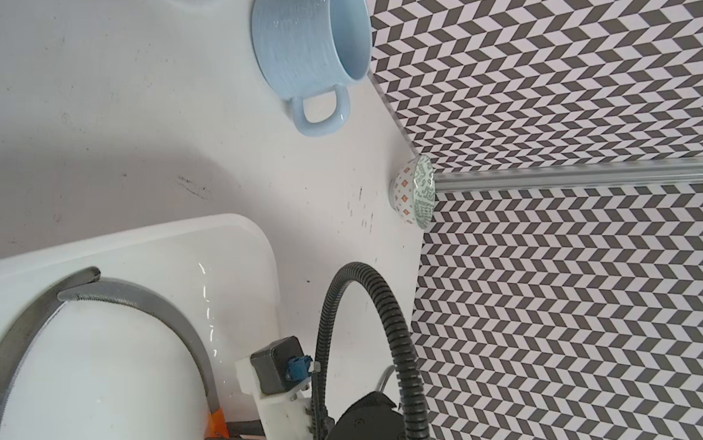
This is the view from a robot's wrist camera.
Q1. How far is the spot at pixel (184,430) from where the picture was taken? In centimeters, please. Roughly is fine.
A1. 32 centimeters

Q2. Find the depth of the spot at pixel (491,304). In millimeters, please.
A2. 818 millimeters

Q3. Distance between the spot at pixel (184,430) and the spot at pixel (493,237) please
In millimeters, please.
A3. 693 millimeters

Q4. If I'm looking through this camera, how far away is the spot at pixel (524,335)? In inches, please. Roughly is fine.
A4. 31 inches

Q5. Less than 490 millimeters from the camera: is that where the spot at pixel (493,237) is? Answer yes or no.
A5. no

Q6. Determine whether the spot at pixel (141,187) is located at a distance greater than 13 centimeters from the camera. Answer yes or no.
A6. yes

